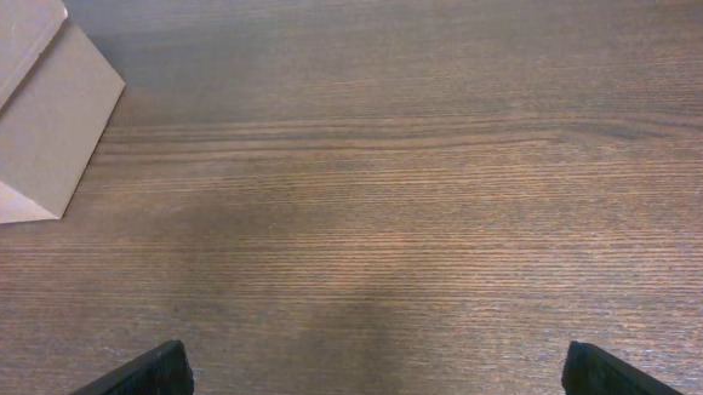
| left/right shift for the box at (59, 84) | Left 0.215 m |
| the box at (59, 84) vertical displacement from TCP boresight, wrist camera | Up 0.044 m |
| the box at (59, 84) forward offset from the jaw tips along the gripper's pointing direction | 0.199 m |
